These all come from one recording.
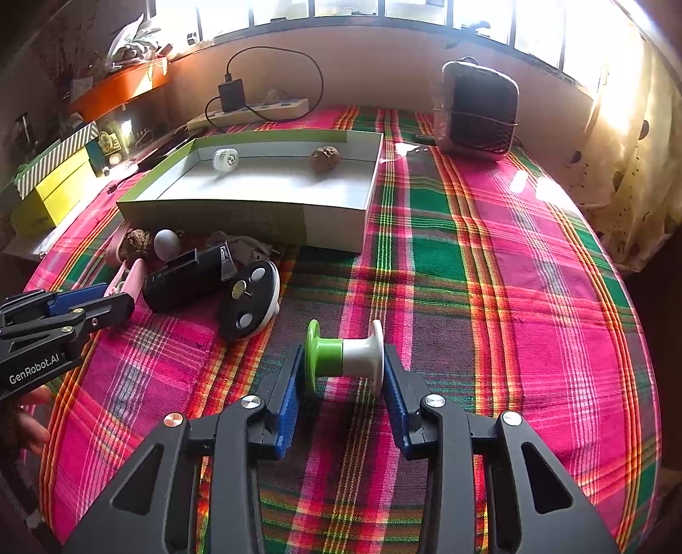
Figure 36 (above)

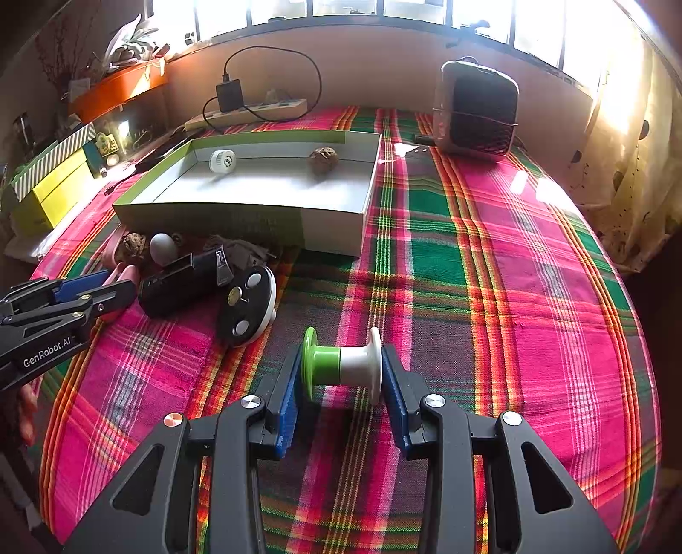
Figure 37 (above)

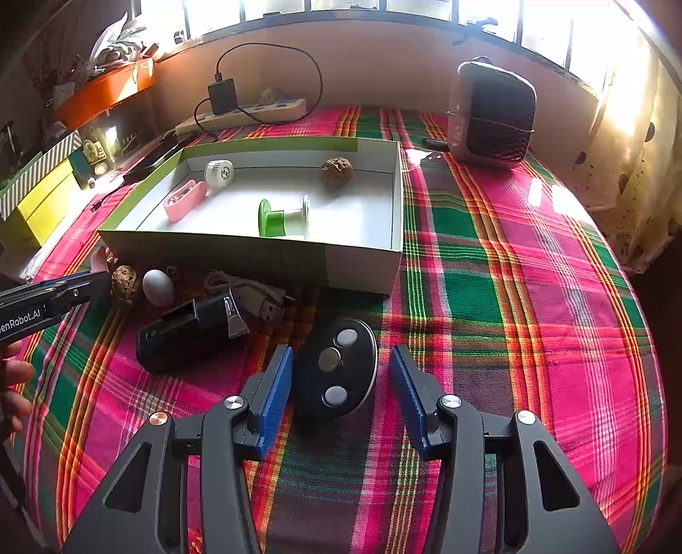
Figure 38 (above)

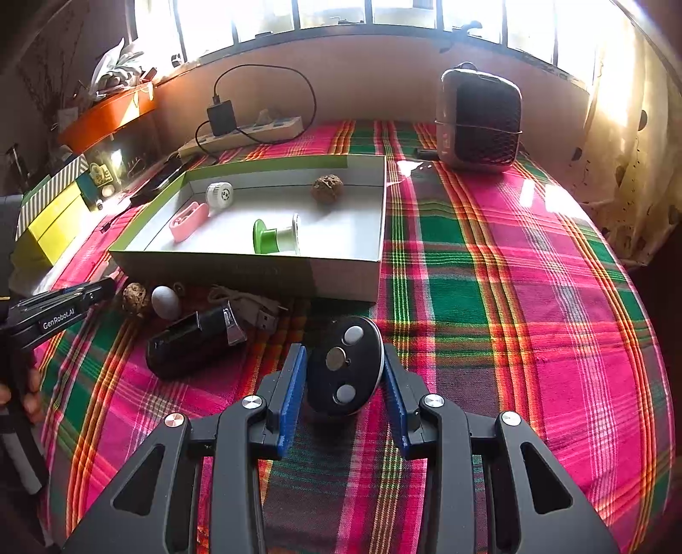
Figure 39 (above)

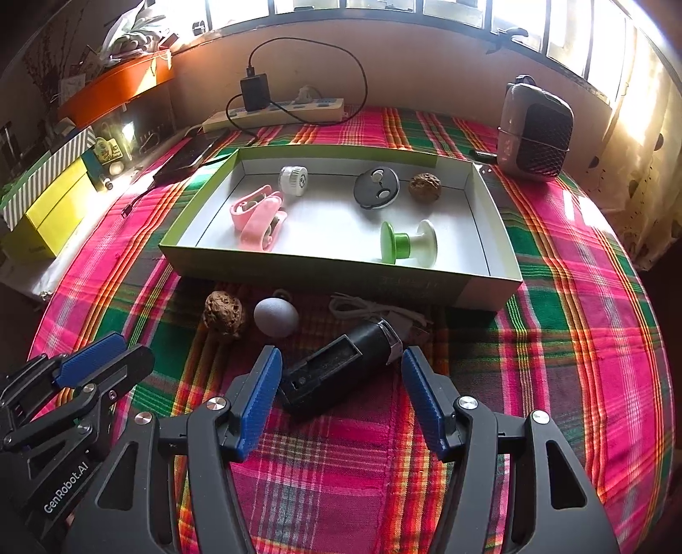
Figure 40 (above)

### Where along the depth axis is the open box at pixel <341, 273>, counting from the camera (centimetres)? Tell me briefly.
14.4 cm or so.

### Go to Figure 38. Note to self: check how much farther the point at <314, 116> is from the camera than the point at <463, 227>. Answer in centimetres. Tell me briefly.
The point at <314, 116> is farther by 18.7 cm.

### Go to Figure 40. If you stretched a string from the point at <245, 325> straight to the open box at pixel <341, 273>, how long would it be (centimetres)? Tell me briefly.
About 6.1 cm apart.

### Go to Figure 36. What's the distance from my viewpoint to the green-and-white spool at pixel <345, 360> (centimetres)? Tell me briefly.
About 9.9 cm from the camera.

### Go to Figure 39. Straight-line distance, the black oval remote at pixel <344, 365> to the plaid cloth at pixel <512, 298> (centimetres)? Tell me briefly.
~12.9 cm

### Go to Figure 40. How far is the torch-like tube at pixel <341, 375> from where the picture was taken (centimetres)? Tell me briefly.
The camera is 11.8 cm from the torch-like tube at pixel <341, 375>.

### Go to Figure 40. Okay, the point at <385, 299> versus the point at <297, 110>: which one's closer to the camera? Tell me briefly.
The point at <385, 299> is nearer.

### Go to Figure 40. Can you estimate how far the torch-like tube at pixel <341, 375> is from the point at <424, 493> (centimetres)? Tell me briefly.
My estimate is 7.8 cm.

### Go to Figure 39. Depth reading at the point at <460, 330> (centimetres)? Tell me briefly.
Maybe 14.2 cm.

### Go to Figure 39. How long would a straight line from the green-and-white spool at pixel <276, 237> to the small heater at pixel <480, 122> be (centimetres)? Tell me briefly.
Estimated: 26.0 cm.

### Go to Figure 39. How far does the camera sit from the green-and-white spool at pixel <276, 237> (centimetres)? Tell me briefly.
I'd say 16.9 cm.

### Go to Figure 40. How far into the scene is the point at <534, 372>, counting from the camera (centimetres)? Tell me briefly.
Approximately 12.8 cm.

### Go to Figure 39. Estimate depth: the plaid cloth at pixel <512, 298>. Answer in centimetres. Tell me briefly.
I'd estimate 15.3 cm.

